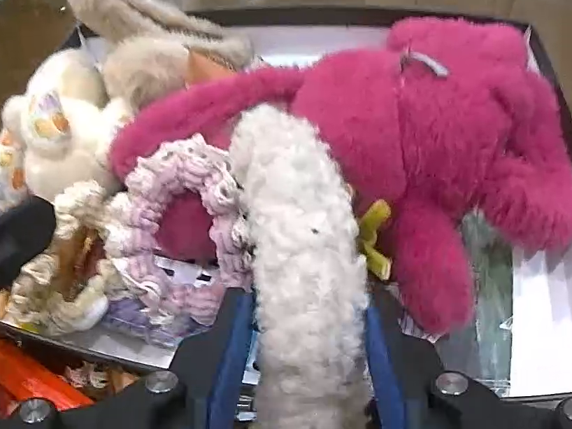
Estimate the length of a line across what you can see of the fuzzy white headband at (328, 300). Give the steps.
Real size: about 2.9 cm
Endpoints: (258, 304), (368, 299)
Size in the image = sqrt((368 - 258)^2 + (304 - 299)^2) = 110 px
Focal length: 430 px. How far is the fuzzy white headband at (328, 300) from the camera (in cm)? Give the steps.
Depth = focal length * real size / size in the image = 430 * 2.9 / 110 = 11.3 cm
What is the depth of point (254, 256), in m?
0.118
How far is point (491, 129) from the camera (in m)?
0.138
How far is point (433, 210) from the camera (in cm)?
14.5
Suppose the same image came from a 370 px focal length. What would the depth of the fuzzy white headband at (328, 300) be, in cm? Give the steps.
Depth = focal length * real size / size in the image = 370 * 2.9 / 110 = 9.8 cm
